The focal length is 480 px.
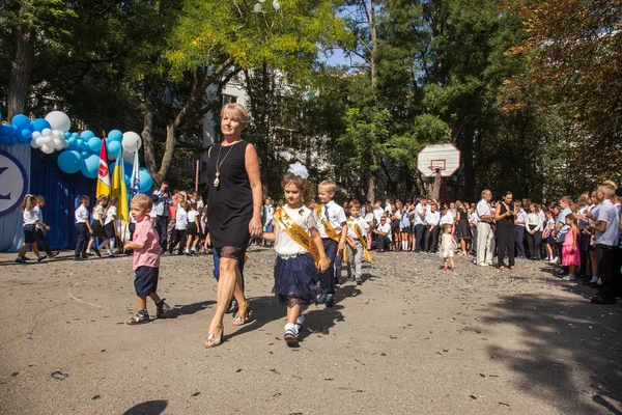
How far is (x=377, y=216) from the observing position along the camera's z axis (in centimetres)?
1988

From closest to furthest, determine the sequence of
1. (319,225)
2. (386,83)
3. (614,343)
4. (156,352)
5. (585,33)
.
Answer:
(156,352) → (614,343) → (319,225) → (585,33) → (386,83)

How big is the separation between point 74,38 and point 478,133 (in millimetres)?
26722

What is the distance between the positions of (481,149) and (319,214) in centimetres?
3059

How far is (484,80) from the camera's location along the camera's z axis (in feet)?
88.7

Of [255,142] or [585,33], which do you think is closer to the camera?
[585,33]

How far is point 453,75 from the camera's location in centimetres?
2741

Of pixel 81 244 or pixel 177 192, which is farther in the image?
pixel 177 192

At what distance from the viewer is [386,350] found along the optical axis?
4672 mm

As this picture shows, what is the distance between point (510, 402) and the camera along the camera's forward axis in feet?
11.4

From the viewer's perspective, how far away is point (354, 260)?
30.9 feet

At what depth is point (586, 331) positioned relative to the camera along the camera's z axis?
582 centimetres

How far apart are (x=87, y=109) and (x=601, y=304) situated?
22.8 m

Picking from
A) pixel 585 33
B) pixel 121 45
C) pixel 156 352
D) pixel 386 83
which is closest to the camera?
pixel 156 352

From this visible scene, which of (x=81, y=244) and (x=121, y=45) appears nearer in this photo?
(x=81, y=244)

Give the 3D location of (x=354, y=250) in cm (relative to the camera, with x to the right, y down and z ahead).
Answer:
(84, 84, 941)

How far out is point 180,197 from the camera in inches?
601

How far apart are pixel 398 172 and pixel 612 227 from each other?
28648 mm

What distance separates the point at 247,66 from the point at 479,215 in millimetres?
10918

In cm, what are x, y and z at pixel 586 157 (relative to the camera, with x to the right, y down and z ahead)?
(795, -145, 1386)

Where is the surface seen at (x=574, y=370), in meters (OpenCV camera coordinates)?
(2.34, 1.45, 4.27)

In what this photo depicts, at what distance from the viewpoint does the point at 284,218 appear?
5.20m

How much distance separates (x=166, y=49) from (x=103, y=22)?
2543 mm
